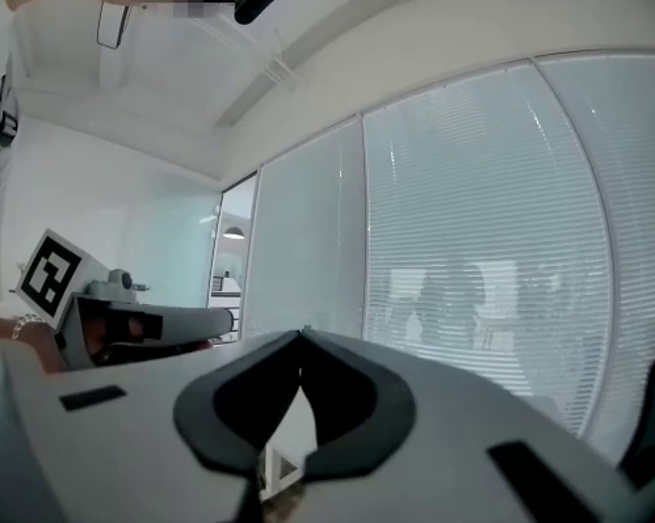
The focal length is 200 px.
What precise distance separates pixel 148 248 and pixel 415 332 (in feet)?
7.957

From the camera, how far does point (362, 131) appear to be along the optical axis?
111.0 centimetres

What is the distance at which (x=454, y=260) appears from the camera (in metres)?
0.795

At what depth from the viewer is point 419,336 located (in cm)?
85.6

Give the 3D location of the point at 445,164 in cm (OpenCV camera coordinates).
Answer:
(58.7, -45.7, 82.4)

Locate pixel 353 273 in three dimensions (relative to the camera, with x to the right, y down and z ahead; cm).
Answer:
(14.3, 6.5, 108.0)

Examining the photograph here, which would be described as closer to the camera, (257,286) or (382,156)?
(382,156)

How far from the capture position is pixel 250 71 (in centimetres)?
150.8

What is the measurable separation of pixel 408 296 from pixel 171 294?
7.406ft

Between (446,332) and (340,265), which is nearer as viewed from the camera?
(446,332)

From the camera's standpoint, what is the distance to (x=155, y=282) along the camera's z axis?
5.513ft

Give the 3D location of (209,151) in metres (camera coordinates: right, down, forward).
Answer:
(-1.545, -1.412, 2.083)

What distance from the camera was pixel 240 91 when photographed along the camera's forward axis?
5.708ft

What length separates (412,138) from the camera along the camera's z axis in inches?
36.28

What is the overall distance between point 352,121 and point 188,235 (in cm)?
205.2

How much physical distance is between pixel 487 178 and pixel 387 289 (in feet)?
2.282

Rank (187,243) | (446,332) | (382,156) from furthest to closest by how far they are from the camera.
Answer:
(187,243) > (382,156) > (446,332)

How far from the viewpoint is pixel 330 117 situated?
1269mm

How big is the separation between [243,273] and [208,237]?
89.1cm

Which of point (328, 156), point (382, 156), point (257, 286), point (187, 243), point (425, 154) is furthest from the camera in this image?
point (187, 243)

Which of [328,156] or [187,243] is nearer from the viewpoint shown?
[328,156]

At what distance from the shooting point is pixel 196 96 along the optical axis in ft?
5.447

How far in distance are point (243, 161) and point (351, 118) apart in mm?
1369
